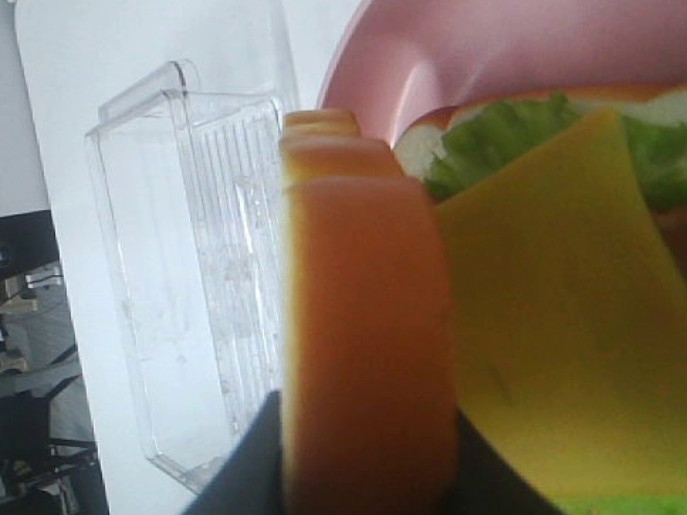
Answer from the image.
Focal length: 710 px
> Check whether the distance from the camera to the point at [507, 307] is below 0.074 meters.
Nope.
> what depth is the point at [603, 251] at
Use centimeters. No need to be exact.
Approximately 15 centimeters.
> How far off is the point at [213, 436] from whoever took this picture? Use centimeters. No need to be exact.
Approximately 42 centimeters.
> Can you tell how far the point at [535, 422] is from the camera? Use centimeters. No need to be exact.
Approximately 18 centimeters.
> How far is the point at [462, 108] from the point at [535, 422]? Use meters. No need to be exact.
Approximately 0.08 meters.
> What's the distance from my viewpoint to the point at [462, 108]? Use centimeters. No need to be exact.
Approximately 19 centimeters.
